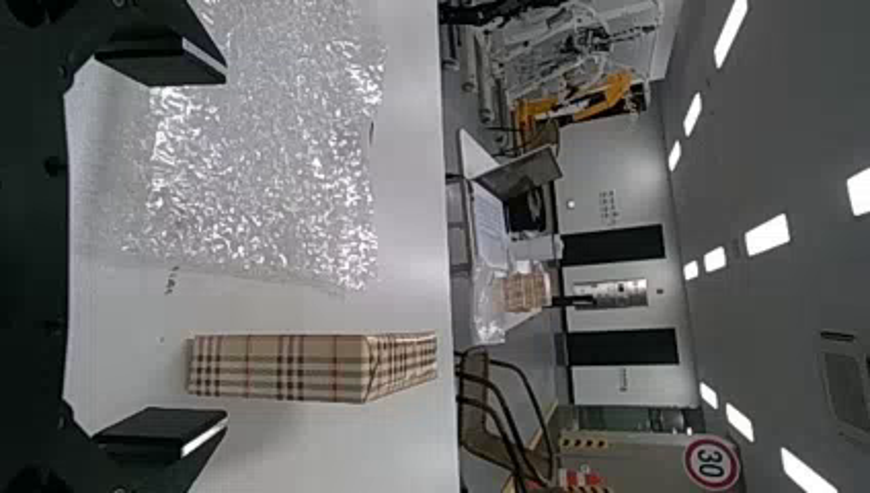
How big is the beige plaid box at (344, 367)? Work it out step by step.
Physical span ≈ 13.9 cm
Endpoints: (189, 369), (435, 367)
Span in the image = √((435 - 189)² + (369 - 367)²) = 246 px
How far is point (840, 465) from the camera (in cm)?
370.9
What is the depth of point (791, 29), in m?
3.785
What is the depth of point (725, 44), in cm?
530.1
